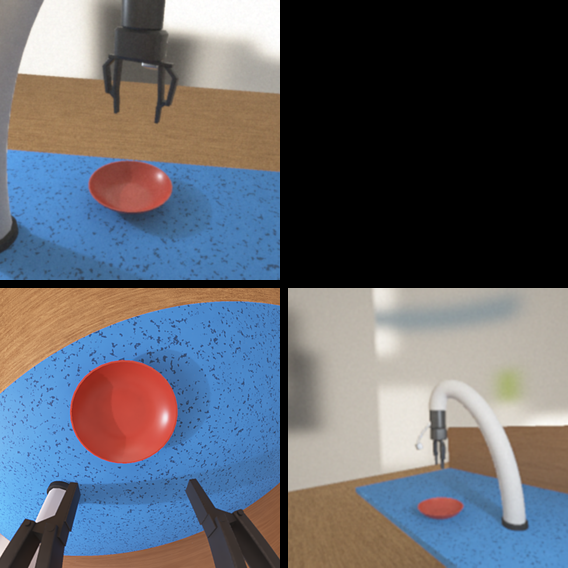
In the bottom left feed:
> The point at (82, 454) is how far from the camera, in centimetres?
30.4 centimetres
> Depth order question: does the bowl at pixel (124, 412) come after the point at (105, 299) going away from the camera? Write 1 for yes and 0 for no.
0
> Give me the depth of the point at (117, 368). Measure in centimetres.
22.6 centimetres
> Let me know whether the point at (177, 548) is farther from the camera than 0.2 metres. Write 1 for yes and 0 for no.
1
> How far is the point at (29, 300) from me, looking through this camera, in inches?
27.1 inches
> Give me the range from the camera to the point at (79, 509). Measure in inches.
14.7 inches
